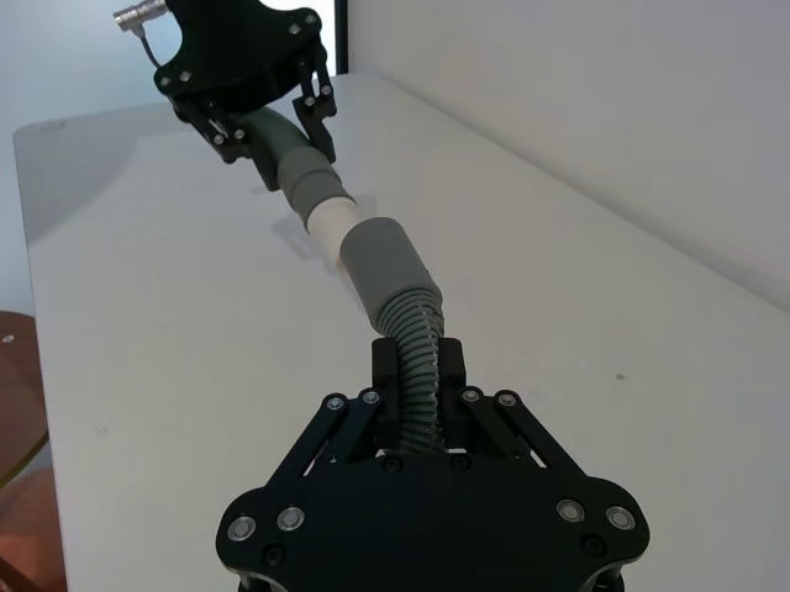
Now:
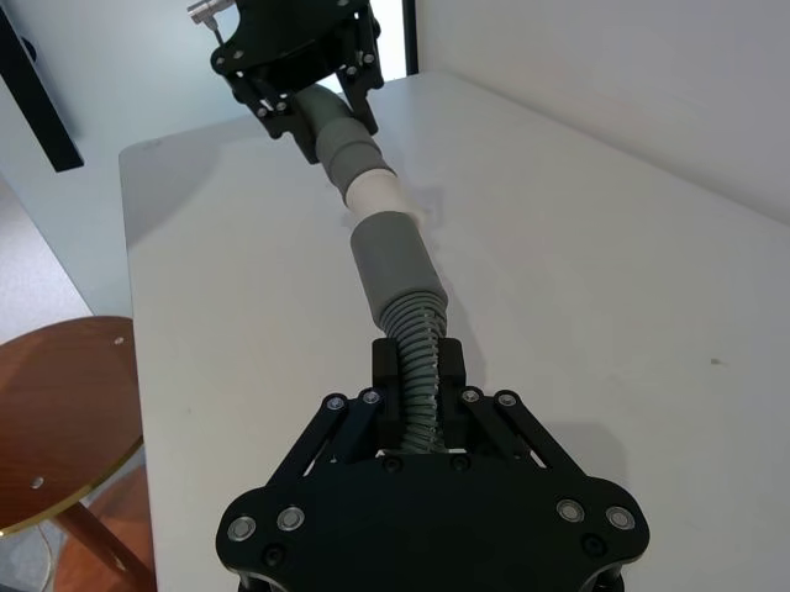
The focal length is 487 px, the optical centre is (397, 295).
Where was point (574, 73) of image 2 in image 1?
[499, 93]
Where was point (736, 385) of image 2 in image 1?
[631, 397]
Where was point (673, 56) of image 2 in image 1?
[587, 89]
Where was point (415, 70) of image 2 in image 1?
[345, 70]
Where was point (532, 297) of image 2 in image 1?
[456, 311]
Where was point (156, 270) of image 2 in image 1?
[62, 270]
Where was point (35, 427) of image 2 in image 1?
out of view
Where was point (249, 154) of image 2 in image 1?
[169, 147]
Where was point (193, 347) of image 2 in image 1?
[106, 356]
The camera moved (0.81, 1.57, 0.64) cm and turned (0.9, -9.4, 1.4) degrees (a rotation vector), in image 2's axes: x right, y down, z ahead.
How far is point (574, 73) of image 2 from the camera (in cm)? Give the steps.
Match in image 1: (499, 93)
Lens distortion: small
With the camera's turn undone = (499, 93) rotated by (-0.9, 9.4, -1.4) degrees = (580, 89)
Parallax in y = 89 - 73 = 16 px
Pixels from centre = 89 - 295 = -206 px
Depth = (focal length × move down - pixels from centre × move ahead) / parallax = (487 × 1.57 - (-206) × 0.64) / 16 = (764.59 - (-131.84)) / 16 = 896.43 / 16 = 56.0 cm
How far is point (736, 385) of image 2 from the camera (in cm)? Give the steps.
Match in image 1: (631, 397)
Lens distortion: small
With the camera's turn undone = (631, 397) rotated by (-0.9, 9.4, -1.4) degrees = (743, 408)
Parallax in y = 408 - 385 = 23 px
Pixels from centre = 408 - 295 = 113 px
Depth = (focal length × move down - pixels from centre × move ahead) / parallax = (487 × 1.57 - 113 × 0.64) / 23 = (764.59 - 72.32) / 23 = 692.27 / 23 = 30.1 cm
